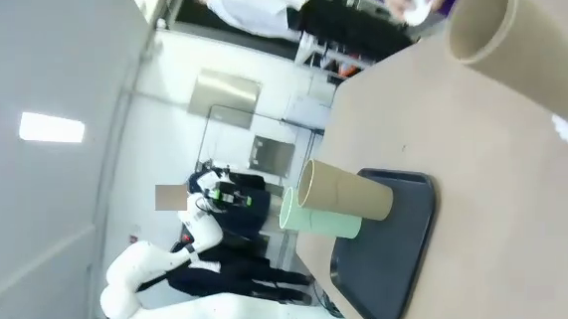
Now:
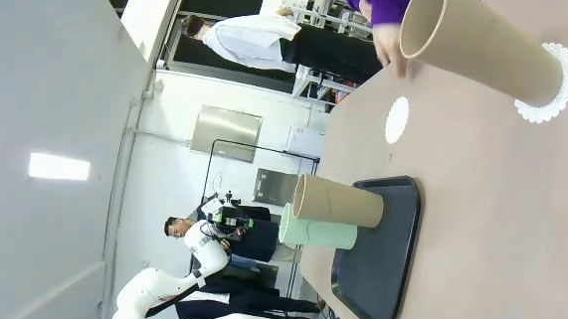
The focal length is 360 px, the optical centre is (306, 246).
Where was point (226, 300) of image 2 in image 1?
[216, 269]
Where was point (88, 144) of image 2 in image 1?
[83, 106]
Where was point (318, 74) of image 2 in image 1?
[323, 43]
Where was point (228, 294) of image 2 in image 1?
[218, 263]
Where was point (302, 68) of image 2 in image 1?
[307, 35]
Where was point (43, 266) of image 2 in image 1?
[33, 230]
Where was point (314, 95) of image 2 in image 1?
[317, 65]
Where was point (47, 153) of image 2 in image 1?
[41, 113]
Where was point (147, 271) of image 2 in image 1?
[139, 245]
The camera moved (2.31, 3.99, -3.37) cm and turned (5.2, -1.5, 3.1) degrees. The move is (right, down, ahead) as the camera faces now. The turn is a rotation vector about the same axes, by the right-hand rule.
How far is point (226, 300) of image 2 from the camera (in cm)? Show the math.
Match in image 1: (216, 269)
Lens distortion: small
Without the rotation = (216, 269) rotated by (-5.2, 1.5, -3.1) degrees = (227, 306)
Shift in y = 306 - 300 = 6 px, too small to triangulate
Depth ≈ 344.0 cm
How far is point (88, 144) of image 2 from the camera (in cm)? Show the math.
Match in image 1: (83, 106)
Lens distortion: too large to triangulate
Depth ≈ 282.2 cm
